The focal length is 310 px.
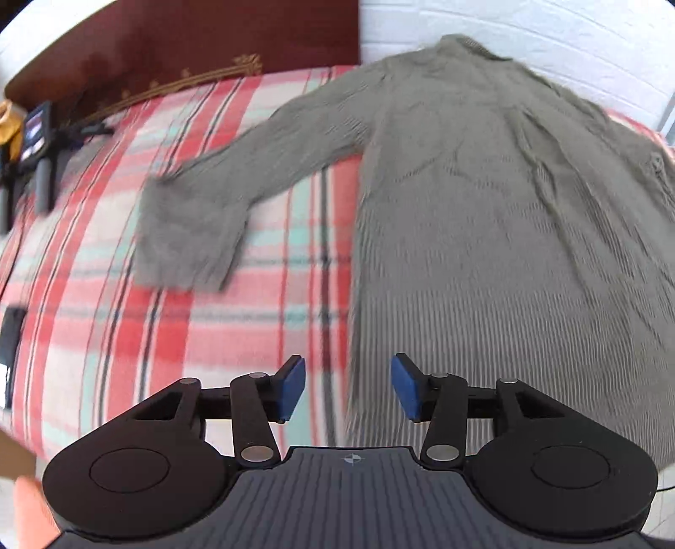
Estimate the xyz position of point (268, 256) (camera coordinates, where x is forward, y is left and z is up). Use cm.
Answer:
(26.3, 6.7, 2.0)

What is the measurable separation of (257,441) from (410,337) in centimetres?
16.4

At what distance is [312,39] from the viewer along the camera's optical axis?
0.39m

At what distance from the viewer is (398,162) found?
28.7 cm

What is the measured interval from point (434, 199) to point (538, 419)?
236 mm

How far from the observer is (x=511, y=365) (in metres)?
0.20

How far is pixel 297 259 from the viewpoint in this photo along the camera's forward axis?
0.854ft

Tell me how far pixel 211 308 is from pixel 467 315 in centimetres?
20.1

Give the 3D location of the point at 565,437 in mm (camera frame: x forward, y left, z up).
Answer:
(56, -54, -39)

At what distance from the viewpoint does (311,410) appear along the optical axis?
204mm

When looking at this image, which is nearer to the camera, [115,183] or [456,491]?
[456,491]

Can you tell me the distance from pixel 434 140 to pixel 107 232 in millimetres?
391

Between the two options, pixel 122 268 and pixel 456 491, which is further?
pixel 122 268

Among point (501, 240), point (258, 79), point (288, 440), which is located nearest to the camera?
point (288, 440)

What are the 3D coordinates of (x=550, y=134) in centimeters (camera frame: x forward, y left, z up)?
(30.0, -25.2, 18.0)

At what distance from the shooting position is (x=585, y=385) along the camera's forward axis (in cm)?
18.5

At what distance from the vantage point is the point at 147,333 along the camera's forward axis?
23.3 cm

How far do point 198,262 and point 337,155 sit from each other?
17.4 centimetres

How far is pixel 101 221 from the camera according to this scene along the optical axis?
0.30m

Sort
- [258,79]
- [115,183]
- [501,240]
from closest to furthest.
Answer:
1. [501,240]
2. [115,183]
3. [258,79]

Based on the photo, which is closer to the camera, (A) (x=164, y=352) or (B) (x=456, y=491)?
(B) (x=456, y=491)

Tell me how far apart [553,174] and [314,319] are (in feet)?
0.96

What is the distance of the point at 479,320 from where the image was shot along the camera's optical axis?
217 mm
